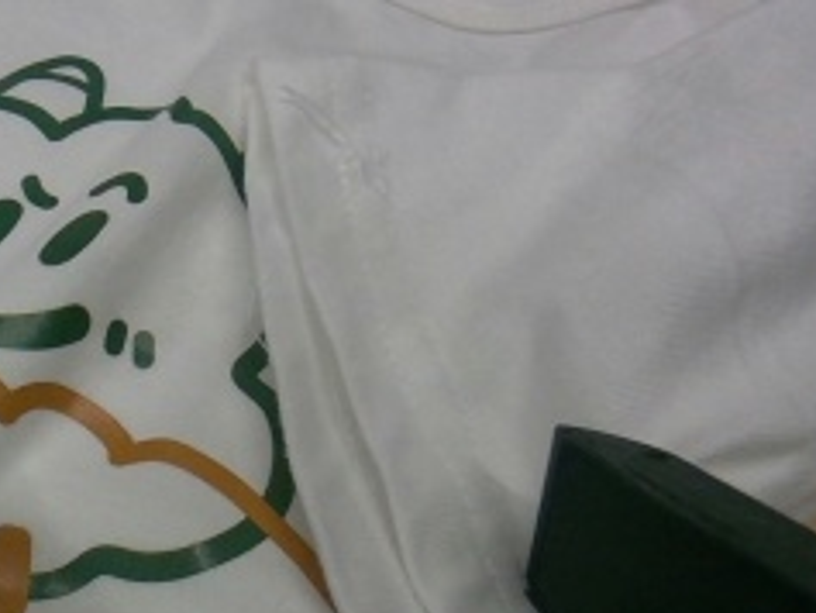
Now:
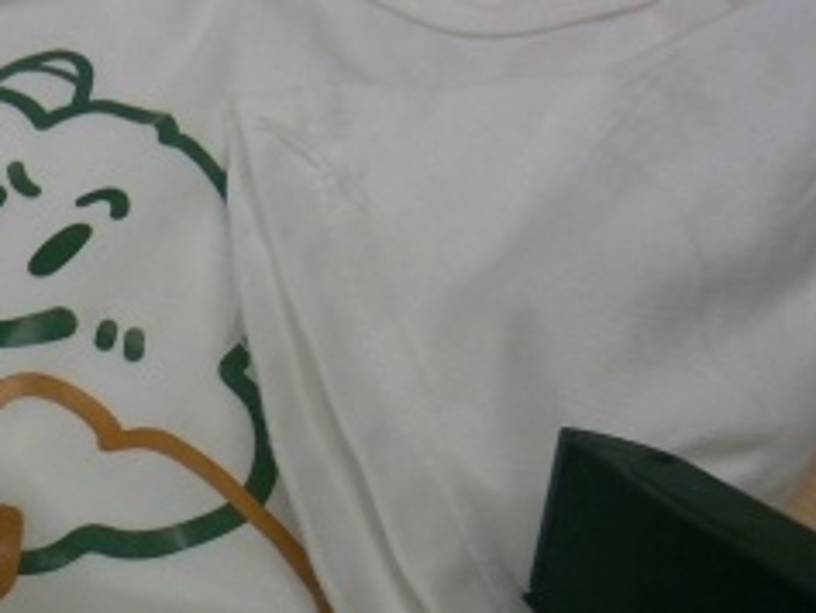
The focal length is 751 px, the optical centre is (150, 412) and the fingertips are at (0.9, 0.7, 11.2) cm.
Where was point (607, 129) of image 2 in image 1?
[632, 127]
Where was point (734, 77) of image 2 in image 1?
[764, 70]
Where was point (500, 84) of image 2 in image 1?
[527, 74]
